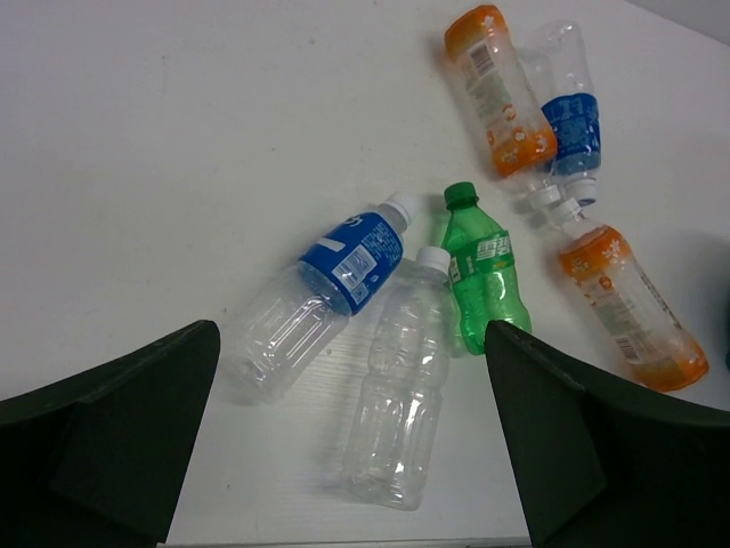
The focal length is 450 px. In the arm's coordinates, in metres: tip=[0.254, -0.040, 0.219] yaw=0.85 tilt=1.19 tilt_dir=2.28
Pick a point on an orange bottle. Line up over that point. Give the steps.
Orange bottle: at (665, 359)
Going straight down, the gripper lands at: (270, 374)
Offset right in the image ≈ 0.368 m
Offset up in the image ≈ 0.019 m
Image right, in the arm's axes = (cos(yaw), sin(yaw)) = (cos(0.85), sin(0.85)) = (0.660, 0.751)
Image up, in the arm's axes = (-sin(yaw), cos(yaw)) = (-0.751, 0.660)
Move = offset right * image right + offset up * image up = 0.368 * (0.660, 0.751) + 0.019 * (-0.751, 0.660) = (0.229, 0.289) m
Goal = tip + move = (0.254, -0.040) + (0.229, 0.289) = (0.483, 0.249) m
Distance to move = sqrt(0.229^2 + 0.289^2) = 0.369 m
Lined up before the move (within 0.02 m)? 0.369 >= 0.02, so no
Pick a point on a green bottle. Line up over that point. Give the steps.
Green bottle: at (483, 271)
Going straight down, the gripper lands at: (270, 374)
Offset right in the image ≈ 0.169 m
Offset up in the image ≈ 0.088 m
Image right, in the arm's axes = (cos(yaw), sin(yaw)) = (cos(0.85), sin(0.85)) = (0.660, 0.751)
Image up, in the arm's axes = (-sin(yaw), cos(yaw)) = (-0.751, 0.660)
Move = offset right * image right + offset up * image up = 0.169 * (0.660, 0.751) + 0.088 * (-0.751, 0.660) = (0.045, 0.185) m
Goal = tip + move = (0.254, -0.040) + (0.045, 0.185) = (0.299, 0.145) m
Distance to move = sqrt(0.045^2 + 0.185^2) = 0.190 m
Lined up before the move (within 0.02 m)? 0.190 >= 0.02, so no
